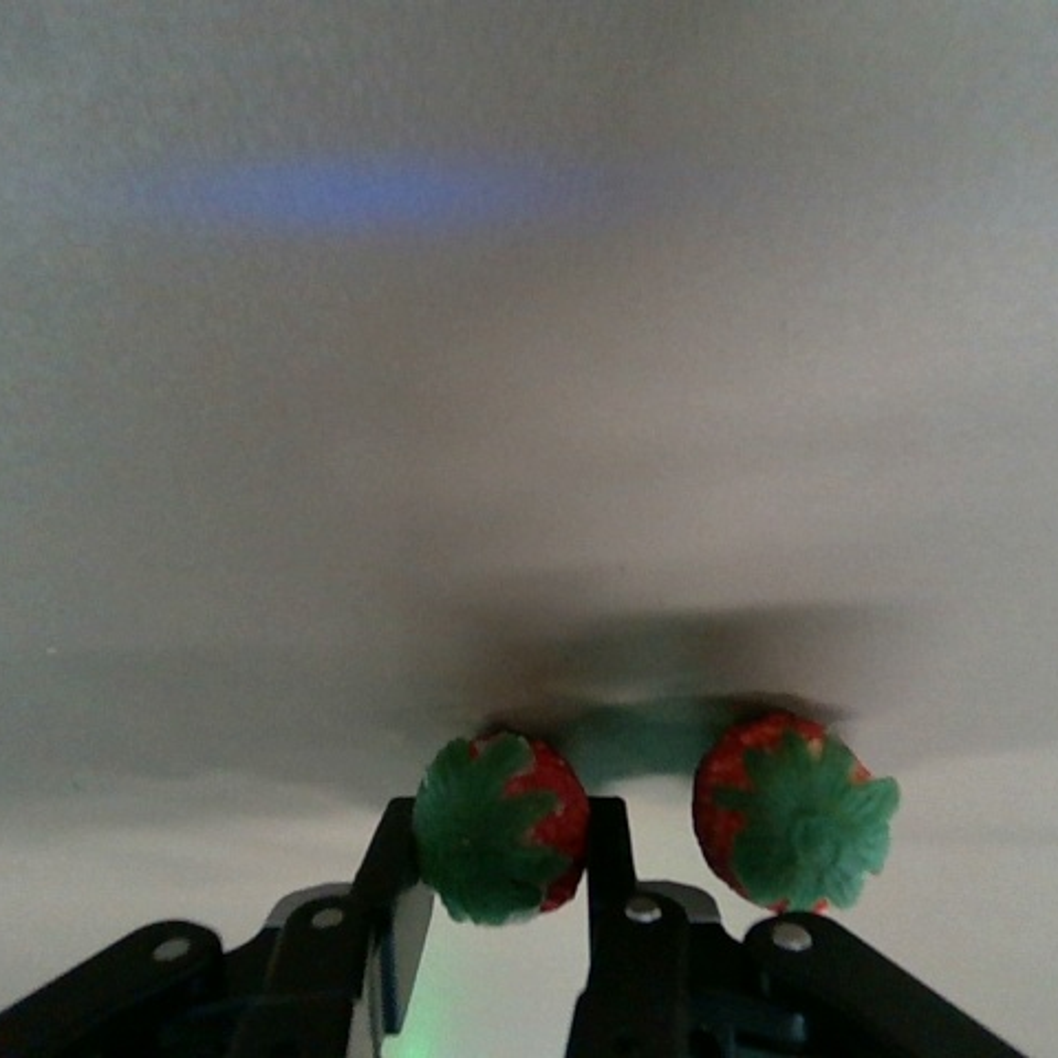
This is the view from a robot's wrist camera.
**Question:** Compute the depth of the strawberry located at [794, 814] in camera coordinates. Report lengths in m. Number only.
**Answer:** 0.13

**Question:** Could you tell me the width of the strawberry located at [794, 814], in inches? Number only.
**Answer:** 1

